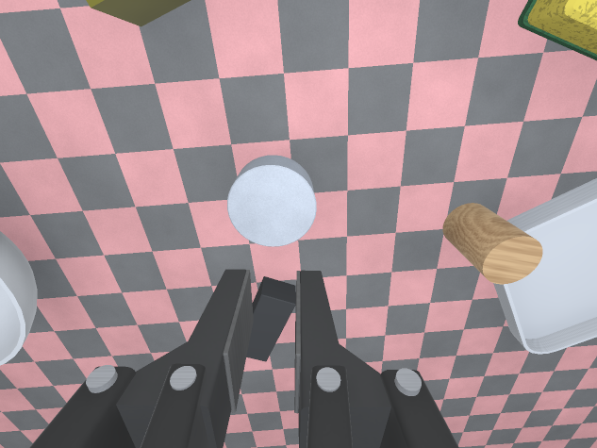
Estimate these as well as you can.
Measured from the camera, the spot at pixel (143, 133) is 168 mm away.
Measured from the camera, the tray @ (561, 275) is 224 mm away.
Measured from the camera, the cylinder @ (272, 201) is 163 mm away.
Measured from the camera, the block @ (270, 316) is 210 mm away.
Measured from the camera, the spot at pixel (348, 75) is 157 mm away.
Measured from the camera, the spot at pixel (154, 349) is 255 mm away.
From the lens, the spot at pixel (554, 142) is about 177 mm away.
